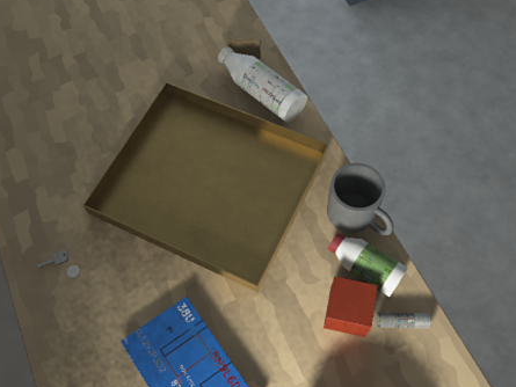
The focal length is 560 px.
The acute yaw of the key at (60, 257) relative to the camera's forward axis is 68°.
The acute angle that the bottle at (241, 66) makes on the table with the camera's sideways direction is 44°.
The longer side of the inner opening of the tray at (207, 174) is 293 millimeters.
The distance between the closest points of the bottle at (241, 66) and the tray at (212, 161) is 17 millimeters.
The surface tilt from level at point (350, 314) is 0°.
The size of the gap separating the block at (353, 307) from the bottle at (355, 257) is 9 millimeters.
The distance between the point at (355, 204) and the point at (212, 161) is 237 millimeters.
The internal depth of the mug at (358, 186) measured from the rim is 81 millimeters.
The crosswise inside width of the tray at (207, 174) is 254 millimeters.
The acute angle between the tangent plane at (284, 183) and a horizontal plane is 0°.
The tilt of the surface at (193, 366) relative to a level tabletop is 0°.
